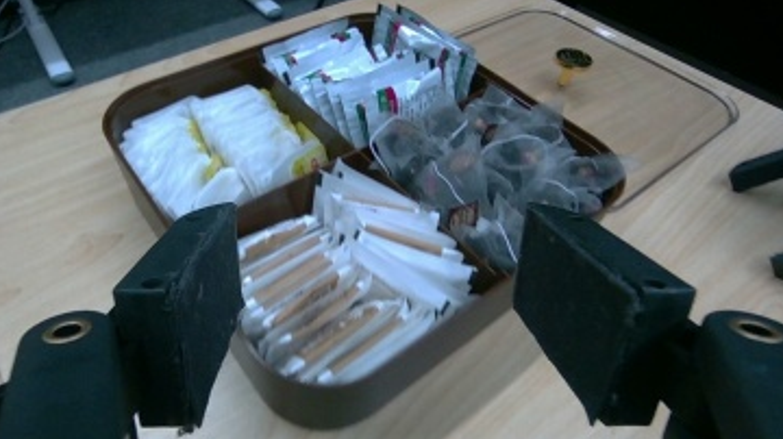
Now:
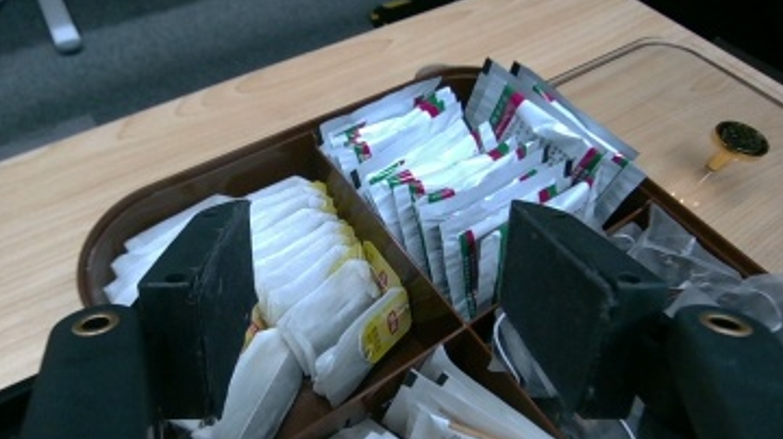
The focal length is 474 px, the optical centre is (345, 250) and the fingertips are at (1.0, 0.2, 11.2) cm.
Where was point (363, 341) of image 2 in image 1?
[292, 173]
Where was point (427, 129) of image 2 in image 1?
[337, 49]
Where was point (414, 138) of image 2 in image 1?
[328, 54]
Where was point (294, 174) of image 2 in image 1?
[246, 83]
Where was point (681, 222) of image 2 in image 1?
[506, 91]
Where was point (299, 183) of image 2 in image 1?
[250, 89]
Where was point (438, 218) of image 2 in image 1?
[340, 94]
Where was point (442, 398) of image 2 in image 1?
[339, 187]
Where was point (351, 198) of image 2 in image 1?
[286, 95]
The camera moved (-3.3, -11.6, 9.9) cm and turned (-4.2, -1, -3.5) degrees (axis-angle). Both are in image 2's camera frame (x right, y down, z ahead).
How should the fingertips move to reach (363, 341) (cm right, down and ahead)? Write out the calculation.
Match in image 1: (292, 173)
Lens distortion: small
Corrected for the turn = (292, 173) rotated by (4.2, 1, 3.5) degrees = (306, 134)
Disparity in y = 134 - 341 = -207 px
Pixels from centre = 134 - 250 = -116 px
Depth = (focal length * move down - pixels from centre * move ahead) / disparity = (474 * (-11.6) - (-116) * 9.9) / (-207) = (-5498.4 - (-1148.4)) / (-207) = -4350 / (-207) = 21.0 cm
Right of the camera = (x - centre x) * depth / focal length = (363 - 345) * 21.0 / 474 = 0.8 cm
Down from the camera = (y - centre y) * depth / focal length = (341 - 250) * 21.0 / 474 = 4.0 cm
From the fingertips = (right, down, depth) - fingertips = (0.8, 4.0, 21.0) - (1.0, 0.2, 11.2) = (-0.2, 3.8, 9.8) cm
Between the fingers? no
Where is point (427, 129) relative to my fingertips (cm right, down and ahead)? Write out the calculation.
Match in image 1: (337, 49)
Lens distortion: small
Corrected for the turn = (337, 49) rotated by (4.2, 1, 3.5) degrees = (359, 7)
Disparity in y = 7 - 129 = -122 px
Pixels from centre = 7 - 250 = -243 px
Depth = (focal length * move down - pixels from centre * move ahead) / disparity = (474 * (-11.6) - (-243) * 9.9) / (-122) = (-5498.4 - (-2405.7)) / (-122) = -3092.7 / (-122) = 25.3 cm
Right of the camera = (x - centre x) * depth / focal length = (427 - 345) * 25.3 / 474 = 4.4 cm
Down from the camera = (y - centre y) * depth / focal length = (129 - 250) * 25.3 / 474 = -6.5 cm
From the fingertips = (right, down, depth) - fingertips = (4.4, -6.5, 25.3) - (1.0, 0.2, 11.2) = (3.4, -6.7, 14.1) cm
Between the fingers? no
